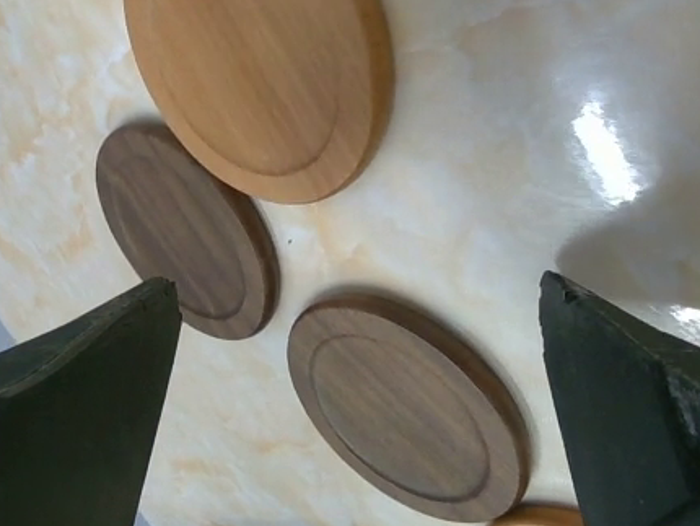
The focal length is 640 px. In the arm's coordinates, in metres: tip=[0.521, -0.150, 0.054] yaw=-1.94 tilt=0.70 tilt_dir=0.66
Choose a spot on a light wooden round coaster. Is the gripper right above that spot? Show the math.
Light wooden round coaster: pixel (258, 21)
Going straight down, the gripper lands at: (421, 235)
Error right in the picture ≈ -0.045 m
Error up in the picture ≈ 0.051 m
Picture right, in the arm's axes = (cos(yaw), sin(yaw)) = (cos(-1.94), sin(-1.94)) = (-0.361, -0.933)
Picture up, in the arm's axes = (-sin(yaw), cos(yaw)) = (0.933, -0.361)
Move = error right · picture right + error up · picture up = -0.045 · (-0.361, -0.933) + 0.051 · (0.933, -0.361) = (0.064, 0.024) m
Goal = tip + move = (0.521, -0.150) + (0.064, 0.024) = (0.585, -0.126) m
Length of the move = √(0.064² + 0.024²) = 0.068 m
Lined up (within 0.02 m)? 0.068 ≥ 0.02, so no
